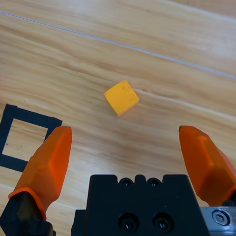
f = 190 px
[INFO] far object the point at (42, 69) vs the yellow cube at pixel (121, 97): the point at (42, 69)
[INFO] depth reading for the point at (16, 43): 33.8 centimeters
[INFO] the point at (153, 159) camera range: 31.5 centimeters
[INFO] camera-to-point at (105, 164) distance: 31.5 centimeters
